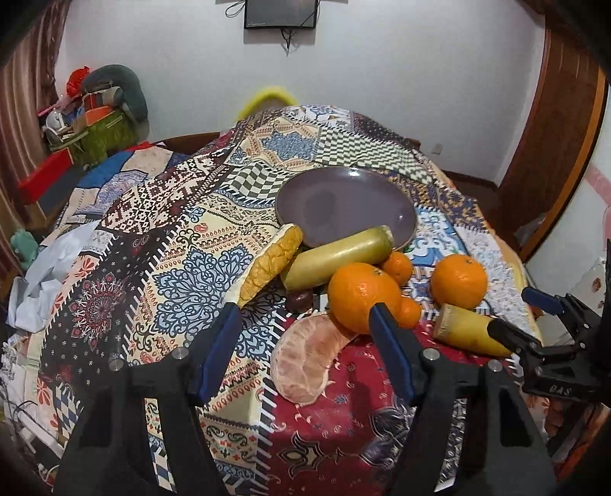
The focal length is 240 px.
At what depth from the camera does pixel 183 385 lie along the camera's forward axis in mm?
56

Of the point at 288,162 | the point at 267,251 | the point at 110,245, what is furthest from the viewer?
the point at 288,162

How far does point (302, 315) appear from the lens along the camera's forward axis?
0.690 ft

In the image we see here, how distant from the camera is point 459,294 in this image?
0.631ft

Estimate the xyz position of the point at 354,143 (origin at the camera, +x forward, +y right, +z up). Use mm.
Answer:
(541, 123, 260)

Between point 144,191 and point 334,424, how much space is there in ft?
1.32

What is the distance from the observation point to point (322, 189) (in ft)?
1.17

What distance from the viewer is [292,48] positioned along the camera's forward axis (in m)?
1.00

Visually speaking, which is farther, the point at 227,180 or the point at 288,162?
the point at 288,162

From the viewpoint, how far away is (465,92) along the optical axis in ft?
3.73

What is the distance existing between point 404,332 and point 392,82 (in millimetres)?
1626

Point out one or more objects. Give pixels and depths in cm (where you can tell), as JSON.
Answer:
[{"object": "pomelo rind wedge", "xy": [269, 268], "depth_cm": 18.8}, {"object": "peeled pomelo segment", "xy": [305, 363], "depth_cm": 15.5}, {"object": "small dark fruit", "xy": [298, 299], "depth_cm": 21.2}, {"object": "purple plate", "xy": [345, 206], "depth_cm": 33.2}, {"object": "large orange", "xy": [363, 295], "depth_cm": 16.7}, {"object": "green bag", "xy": [102, 133]}]

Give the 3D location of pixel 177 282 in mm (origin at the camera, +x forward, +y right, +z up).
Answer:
(202, -124, -33)

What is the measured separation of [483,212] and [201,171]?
1.91 m

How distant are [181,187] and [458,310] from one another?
39.1cm

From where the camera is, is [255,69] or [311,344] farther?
[255,69]

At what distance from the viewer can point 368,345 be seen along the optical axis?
184 mm

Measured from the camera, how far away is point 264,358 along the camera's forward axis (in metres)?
0.17
